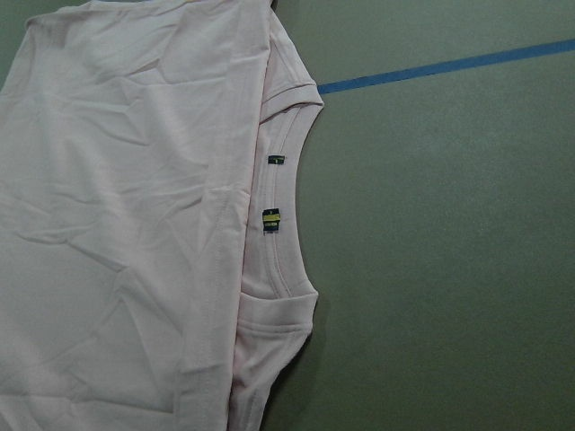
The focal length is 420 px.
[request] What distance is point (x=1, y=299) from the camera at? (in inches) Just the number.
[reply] 12.8
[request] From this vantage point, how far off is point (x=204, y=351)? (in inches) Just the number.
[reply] 10.1
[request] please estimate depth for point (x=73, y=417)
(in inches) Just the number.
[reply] 10.5
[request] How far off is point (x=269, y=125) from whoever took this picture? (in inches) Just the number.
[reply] 13.1
